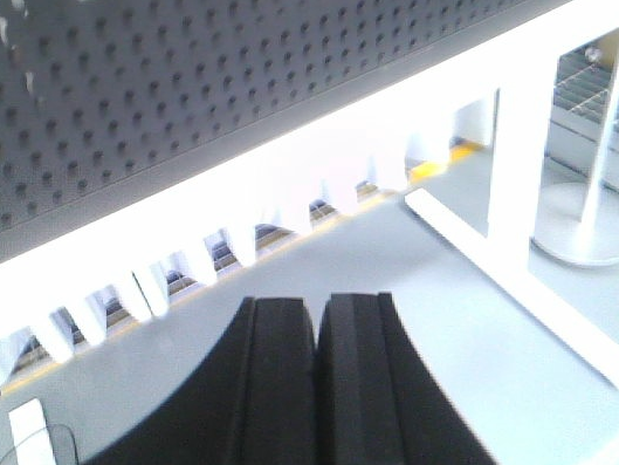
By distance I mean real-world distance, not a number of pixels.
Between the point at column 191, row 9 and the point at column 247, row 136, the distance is 0.104 m.
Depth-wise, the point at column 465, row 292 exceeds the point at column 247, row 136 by 0.941 m.
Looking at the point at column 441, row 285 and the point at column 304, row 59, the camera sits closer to the point at column 304, row 59.
